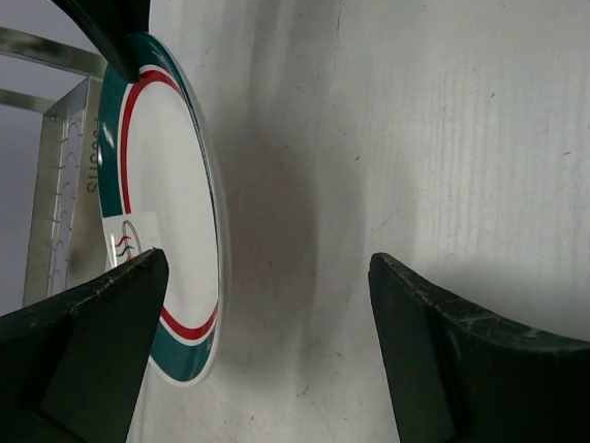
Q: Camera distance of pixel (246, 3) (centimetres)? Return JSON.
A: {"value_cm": 29.1}
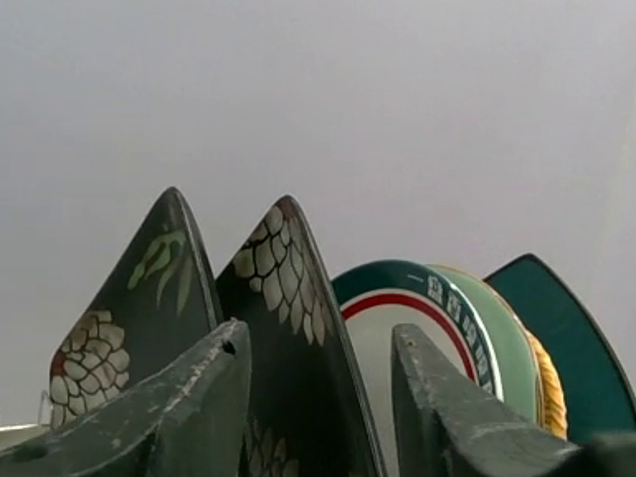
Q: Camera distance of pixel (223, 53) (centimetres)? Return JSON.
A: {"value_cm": 51.2}
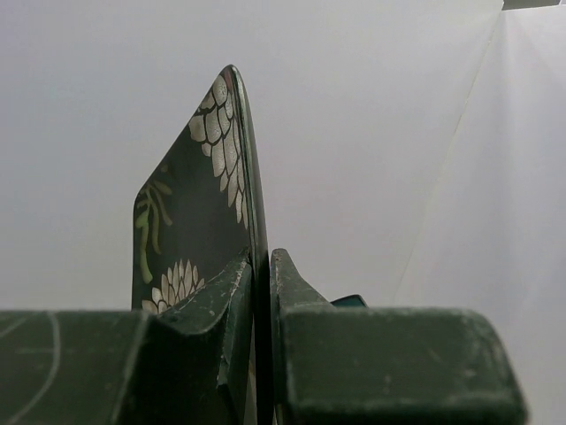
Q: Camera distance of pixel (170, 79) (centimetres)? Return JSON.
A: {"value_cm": 42.8}
